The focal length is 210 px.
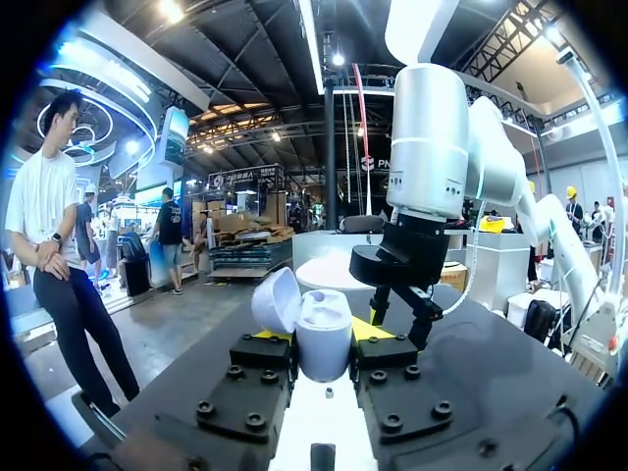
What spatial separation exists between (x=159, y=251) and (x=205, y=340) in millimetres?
2645

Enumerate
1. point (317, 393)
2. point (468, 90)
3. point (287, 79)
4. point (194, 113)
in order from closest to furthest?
1. point (317, 393)
2. point (468, 90)
3. point (194, 113)
4. point (287, 79)

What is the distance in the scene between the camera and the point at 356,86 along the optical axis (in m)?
2.569

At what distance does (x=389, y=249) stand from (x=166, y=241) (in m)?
2.639

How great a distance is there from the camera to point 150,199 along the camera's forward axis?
3381 mm

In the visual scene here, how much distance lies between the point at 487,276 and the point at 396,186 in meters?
2.113

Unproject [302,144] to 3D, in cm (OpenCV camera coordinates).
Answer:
(-57.8, -266.3, 533.1)

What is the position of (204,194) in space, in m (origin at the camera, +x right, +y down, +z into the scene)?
(-3.206, -1.222, 4.830)

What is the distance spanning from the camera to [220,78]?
3015 millimetres

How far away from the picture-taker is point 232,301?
210.4 centimetres

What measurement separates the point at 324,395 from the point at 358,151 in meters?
5.255

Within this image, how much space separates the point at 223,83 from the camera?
3243 mm

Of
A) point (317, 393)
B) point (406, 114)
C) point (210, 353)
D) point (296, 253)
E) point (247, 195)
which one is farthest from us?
point (247, 195)

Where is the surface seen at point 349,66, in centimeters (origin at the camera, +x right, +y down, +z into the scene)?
(38.9, -256.3, 222.8)

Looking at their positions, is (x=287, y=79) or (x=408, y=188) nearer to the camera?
(x=408, y=188)

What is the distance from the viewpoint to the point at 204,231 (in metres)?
3.106

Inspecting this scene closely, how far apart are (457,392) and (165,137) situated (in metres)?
3.663

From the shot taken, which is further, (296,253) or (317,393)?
(296,253)

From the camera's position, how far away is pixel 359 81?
2.356 m

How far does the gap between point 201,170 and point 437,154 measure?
6.489m

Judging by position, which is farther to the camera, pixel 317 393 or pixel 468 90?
pixel 468 90

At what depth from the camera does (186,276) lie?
269.7cm

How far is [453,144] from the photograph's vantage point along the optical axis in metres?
0.164
